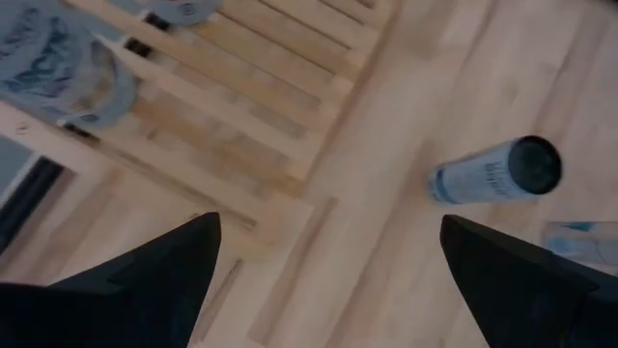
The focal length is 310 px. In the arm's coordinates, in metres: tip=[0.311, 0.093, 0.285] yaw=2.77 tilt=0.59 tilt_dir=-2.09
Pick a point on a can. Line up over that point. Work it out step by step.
Can: pixel (514, 172)
Spot straight below the gripper: (297, 245)
Offset right in the image ≈ 0.185 m
Offset up in the image ≈ 0.061 m
Image right, in the arm's axes = (cos(yaw), sin(yaw)) = (cos(2.77), sin(2.77)) = (-0.932, 0.363)
Image up, in the arm's axes = (-sin(yaw), cos(yaw)) = (-0.363, -0.932)
Move = offset right × image right + offset up × image up = 0.185 × (-0.932, 0.363) + 0.061 × (-0.363, -0.932) = (-0.195, 0.010) m
Target = tip + move = (0.311, 0.093) + (-0.195, 0.010) = (0.116, 0.103) m
Distance to move = √((-0.195)² + 0.010²) = 0.195 m
Lined up before the move (within 0.02 m)? 0.195 ≥ 0.02, so no
